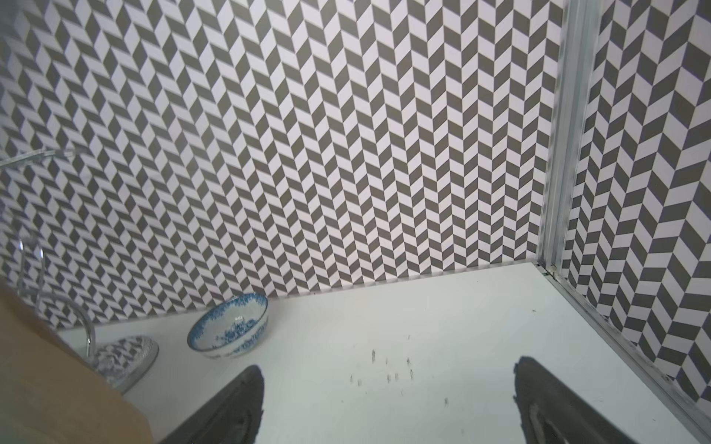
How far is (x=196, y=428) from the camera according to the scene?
63 millimetres

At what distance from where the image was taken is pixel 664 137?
280 millimetres

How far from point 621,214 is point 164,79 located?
2.322 ft

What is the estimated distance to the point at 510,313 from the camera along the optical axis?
39.6 cm

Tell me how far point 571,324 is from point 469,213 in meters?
0.22

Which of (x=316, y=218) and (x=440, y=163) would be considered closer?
(x=440, y=163)

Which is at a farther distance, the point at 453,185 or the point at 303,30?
the point at 453,185

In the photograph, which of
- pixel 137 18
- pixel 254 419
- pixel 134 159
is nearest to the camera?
pixel 254 419

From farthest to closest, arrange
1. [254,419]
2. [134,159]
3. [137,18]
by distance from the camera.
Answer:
[134,159] > [137,18] > [254,419]

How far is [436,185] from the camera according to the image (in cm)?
44.8

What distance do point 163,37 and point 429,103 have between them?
41.1cm

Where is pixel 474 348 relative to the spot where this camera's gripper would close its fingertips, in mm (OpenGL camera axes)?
(142, -104, -256)

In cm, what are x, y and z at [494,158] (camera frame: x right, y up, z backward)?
(20.9, 11.9, -42.7)

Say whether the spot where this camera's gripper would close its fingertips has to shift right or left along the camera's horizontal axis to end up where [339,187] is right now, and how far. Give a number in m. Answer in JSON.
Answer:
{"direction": "left", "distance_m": 0.061}

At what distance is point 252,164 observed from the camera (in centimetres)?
44.0

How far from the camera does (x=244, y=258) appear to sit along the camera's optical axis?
515 mm

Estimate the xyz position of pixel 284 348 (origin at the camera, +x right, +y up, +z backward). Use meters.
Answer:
(-0.146, -0.180, -0.406)

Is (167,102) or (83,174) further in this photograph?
(83,174)

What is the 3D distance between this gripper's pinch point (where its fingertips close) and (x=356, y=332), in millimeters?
332

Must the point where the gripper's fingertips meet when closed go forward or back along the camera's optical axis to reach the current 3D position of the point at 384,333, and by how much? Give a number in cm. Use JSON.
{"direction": "forward", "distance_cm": 30.2}

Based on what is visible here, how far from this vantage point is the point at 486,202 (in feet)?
1.50

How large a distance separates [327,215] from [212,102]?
25.5 cm

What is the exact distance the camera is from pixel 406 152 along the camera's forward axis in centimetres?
42.7

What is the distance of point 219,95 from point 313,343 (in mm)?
406

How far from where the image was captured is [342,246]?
0.50 m

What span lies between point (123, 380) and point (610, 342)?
0.72 metres

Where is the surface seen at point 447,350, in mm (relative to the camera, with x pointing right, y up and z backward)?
(106, -158, -355)
